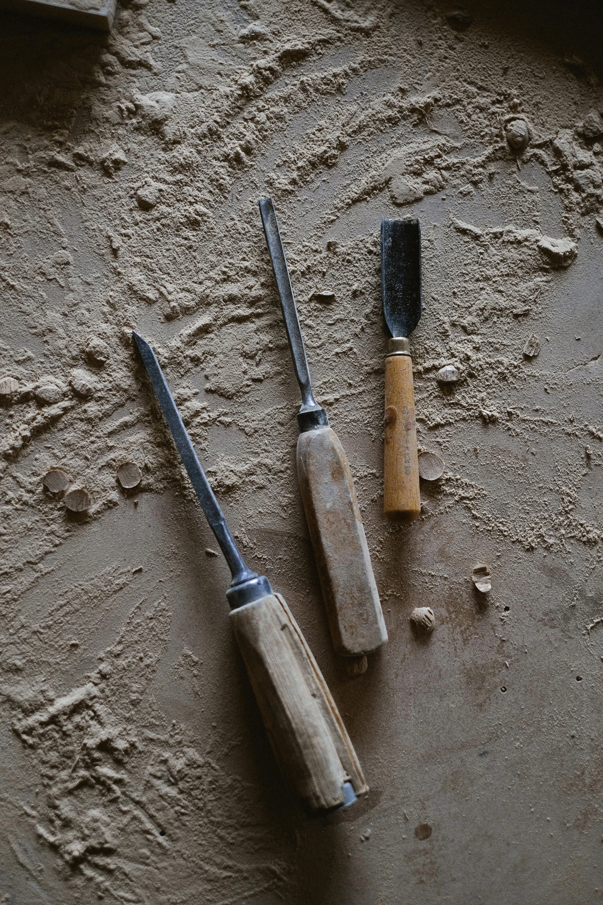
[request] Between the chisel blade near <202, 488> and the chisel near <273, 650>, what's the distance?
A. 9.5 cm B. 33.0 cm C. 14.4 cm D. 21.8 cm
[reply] A.
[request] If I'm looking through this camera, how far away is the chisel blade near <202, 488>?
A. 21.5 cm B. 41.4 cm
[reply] B.
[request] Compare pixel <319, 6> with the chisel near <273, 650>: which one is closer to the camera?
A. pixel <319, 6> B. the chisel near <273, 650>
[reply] B.
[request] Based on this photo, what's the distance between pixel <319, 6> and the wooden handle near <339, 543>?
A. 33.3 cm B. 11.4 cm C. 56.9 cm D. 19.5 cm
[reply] A.
